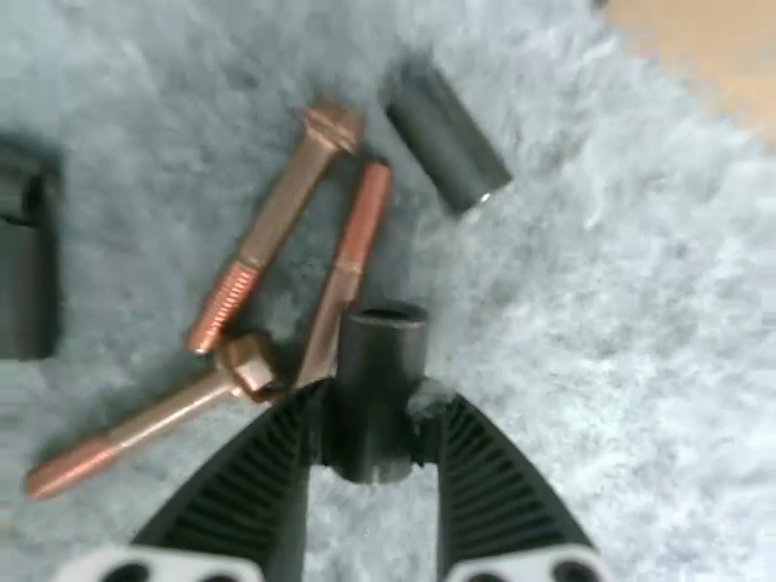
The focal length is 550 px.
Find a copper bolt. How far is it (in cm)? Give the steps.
Pixel: (332, 126)
Endpoints: (232, 315), (341, 107)
Size in pixels = sqrt((341 - 232)^2 + (315 - 107)^2) = 235 px
Physical size ≈ 6.3 cm
Distance = focal length * physical size / size in pixels = 550 * 6.3 / 235 = 14.7 cm
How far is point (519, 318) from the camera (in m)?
0.154
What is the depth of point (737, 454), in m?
0.157
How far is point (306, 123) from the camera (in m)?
0.145
